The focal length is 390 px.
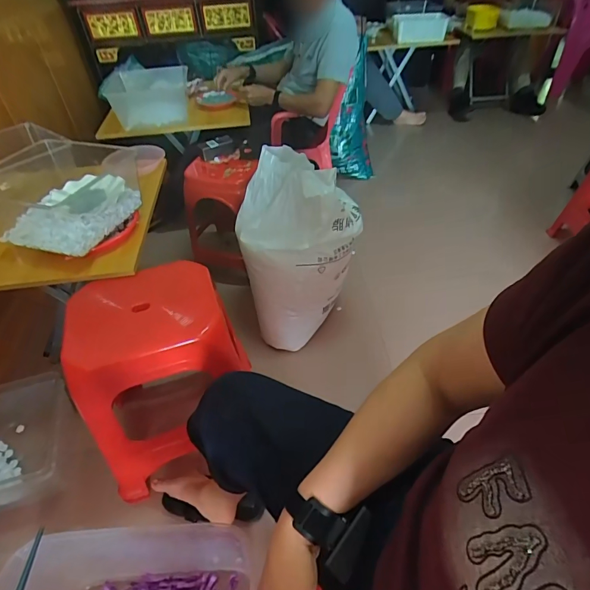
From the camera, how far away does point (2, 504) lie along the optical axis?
97.2 cm

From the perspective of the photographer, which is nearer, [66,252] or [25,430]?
[66,252]

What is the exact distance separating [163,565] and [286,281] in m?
0.764

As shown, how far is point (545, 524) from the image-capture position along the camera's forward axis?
0.196 metres

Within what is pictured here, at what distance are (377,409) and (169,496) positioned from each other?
2.640 ft

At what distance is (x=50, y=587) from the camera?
0.841m

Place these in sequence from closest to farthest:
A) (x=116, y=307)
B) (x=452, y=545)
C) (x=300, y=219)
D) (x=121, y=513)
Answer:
(x=452, y=545), (x=116, y=307), (x=300, y=219), (x=121, y=513)

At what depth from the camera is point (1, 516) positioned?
1016mm

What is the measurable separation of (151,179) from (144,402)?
2.528 feet

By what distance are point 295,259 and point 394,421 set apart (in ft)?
2.449

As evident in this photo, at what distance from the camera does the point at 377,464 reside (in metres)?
0.411

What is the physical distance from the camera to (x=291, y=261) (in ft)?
3.678

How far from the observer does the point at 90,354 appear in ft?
2.419

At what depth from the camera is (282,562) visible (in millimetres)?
386

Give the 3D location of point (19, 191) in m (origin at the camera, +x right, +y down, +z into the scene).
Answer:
(-0.791, -0.296, 1.118)

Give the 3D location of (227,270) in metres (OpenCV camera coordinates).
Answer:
(-0.283, -0.104, 1.634)

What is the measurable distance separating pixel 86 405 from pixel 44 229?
451 mm

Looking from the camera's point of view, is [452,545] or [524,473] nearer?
[524,473]

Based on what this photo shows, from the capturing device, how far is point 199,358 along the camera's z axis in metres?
0.802

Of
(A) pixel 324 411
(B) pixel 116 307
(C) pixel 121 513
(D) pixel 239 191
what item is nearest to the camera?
(A) pixel 324 411

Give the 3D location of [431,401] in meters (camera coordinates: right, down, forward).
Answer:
(0.143, 0.112, 0.409)

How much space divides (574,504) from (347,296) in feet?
4.177

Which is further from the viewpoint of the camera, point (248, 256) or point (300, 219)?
point (248, 256)
